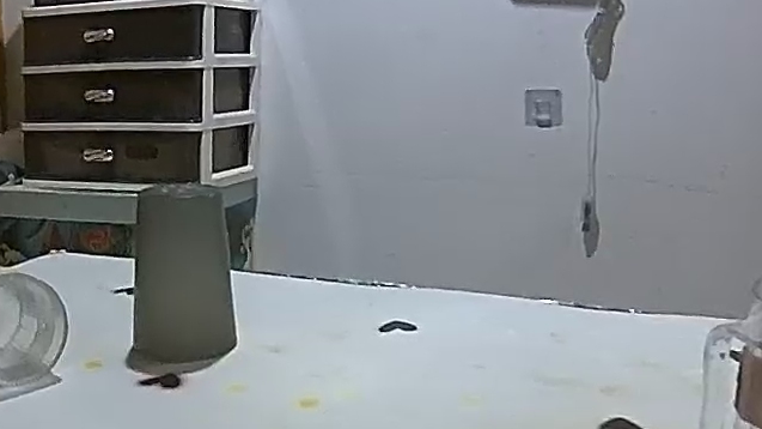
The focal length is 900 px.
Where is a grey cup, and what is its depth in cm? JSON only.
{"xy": [181, 294], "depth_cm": 61.0}
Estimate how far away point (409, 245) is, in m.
1.408
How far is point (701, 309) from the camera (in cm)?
127.2
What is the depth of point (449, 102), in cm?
133.0
